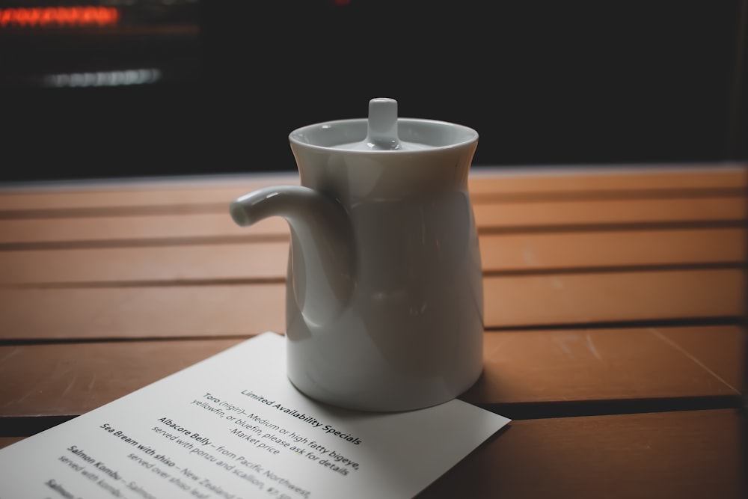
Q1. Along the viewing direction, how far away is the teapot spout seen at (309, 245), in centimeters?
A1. approximately 30.0 cm

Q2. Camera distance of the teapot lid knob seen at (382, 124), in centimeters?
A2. approximately 30.6 cm

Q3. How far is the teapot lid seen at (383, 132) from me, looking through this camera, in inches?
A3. approximately 12.1 in

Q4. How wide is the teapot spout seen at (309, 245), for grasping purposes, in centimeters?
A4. approximately 2.0 cm

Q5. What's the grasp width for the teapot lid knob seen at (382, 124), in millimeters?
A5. approximately 9 mm

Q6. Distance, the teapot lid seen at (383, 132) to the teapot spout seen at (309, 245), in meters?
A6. approximately 0.042 m

